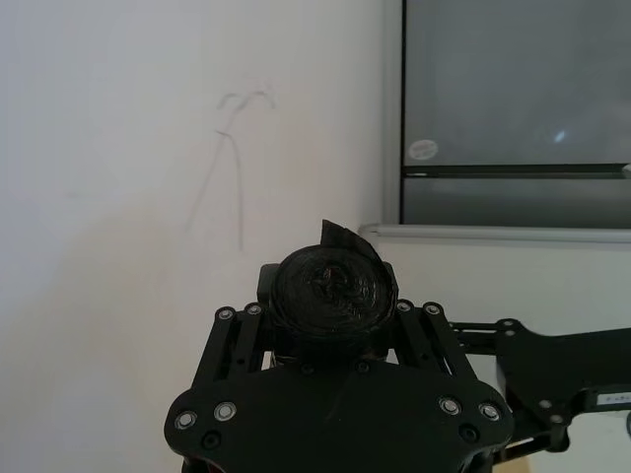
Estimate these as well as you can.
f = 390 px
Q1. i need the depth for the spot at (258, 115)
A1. That's 37.6 centimeters.

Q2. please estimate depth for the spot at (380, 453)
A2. Close to 10.5 centimeters.

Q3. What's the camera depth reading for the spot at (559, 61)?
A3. Approximately 95.4 centimeters.

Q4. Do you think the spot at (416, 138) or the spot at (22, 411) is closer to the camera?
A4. I'd say the spot at (22, 411).

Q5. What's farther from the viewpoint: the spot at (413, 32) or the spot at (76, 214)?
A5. That's the spot at (413, 32).

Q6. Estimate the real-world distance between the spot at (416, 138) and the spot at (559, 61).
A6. It comes to 38.4 centimeters.

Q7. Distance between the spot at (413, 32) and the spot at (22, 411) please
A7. Approximately 109.6 centimeters.

